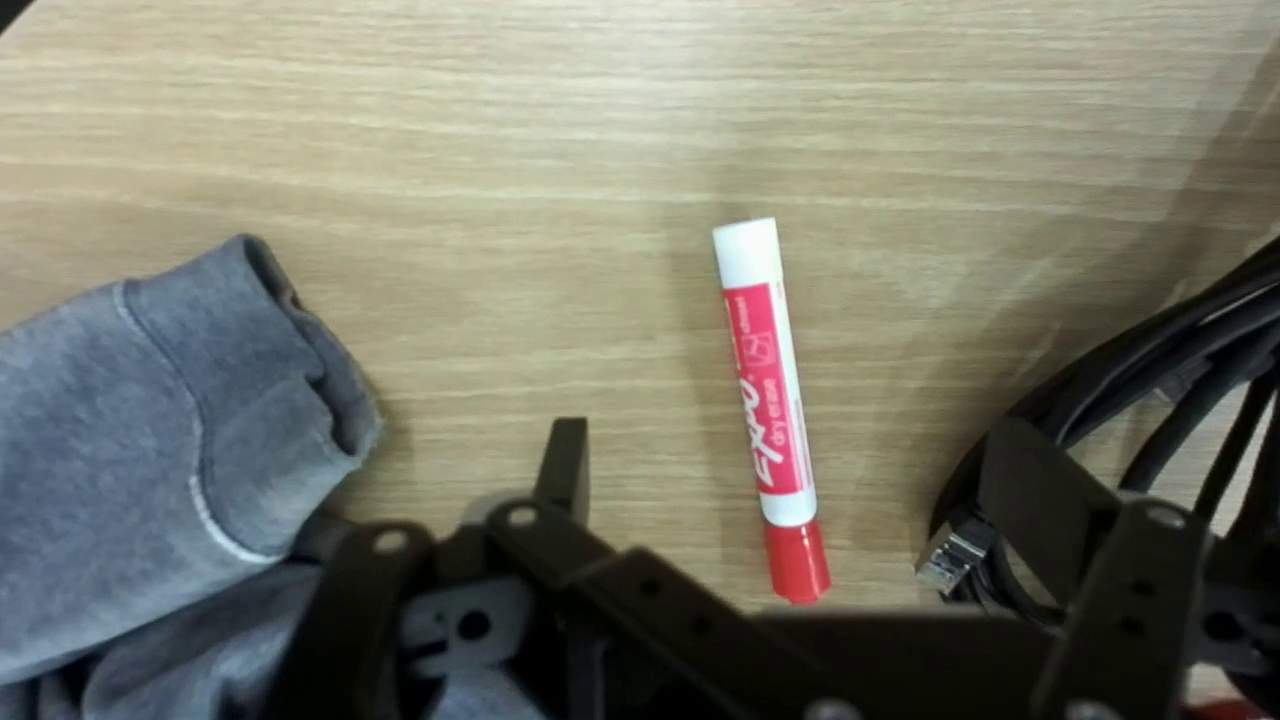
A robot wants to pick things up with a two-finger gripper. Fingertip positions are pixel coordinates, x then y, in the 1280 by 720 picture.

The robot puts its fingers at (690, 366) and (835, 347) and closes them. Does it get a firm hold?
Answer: Yes

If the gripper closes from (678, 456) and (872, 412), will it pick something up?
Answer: Yes

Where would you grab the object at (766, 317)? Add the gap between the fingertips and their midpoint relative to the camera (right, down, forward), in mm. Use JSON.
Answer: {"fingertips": [[709, 423], [835, 401]], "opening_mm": 39, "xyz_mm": [39, 16, 227]}

